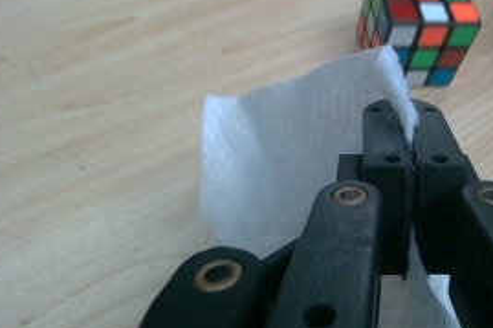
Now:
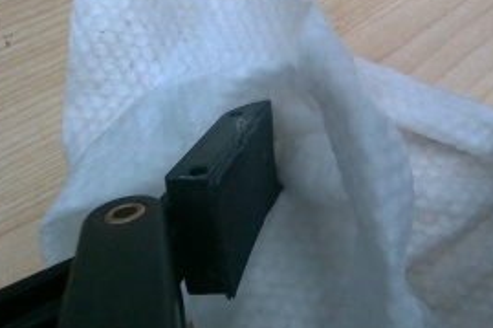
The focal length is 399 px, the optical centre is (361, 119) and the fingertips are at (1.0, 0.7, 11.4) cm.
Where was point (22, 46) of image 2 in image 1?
[92, 169]
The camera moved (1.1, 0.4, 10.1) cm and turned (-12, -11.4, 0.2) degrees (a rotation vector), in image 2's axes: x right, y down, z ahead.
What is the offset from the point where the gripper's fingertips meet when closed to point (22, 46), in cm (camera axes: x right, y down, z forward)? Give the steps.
Same point in image 1: (92, 169)
Lens distortion: small
Without the rotation = (92, 169) rotated by (12, 11.4, -0.2) degrees = (196, 85)
Disparity in x = 196 − 22 = 174 px
Pixels from centre = 196 − 361 = -165 px
Depth = (focal length × move right − pixels from centre × move ahead) / disparity = (399 × 1.1 − (-165) × 10.1) / 174 = (438.9 − (-1666.5)) / 174 = 2105.4 / 174 = 12.1 cm
Right of the camera = (x − centre x) × depth / focal length = (22 − 361) × 12.1 / 399 = -10.3 cm
Down from the camera = (y − centre y) × depth / focal length = (46 − 119) × 12.1 / 399 = -2.2 cm
Offset = (right, down, depth) − fingertips = (-10.3, -2.2, 12.1) − (1.0, 0.7, 11.4) = (-11.3, -2.9, 0.7) cm
Between the fingers? no
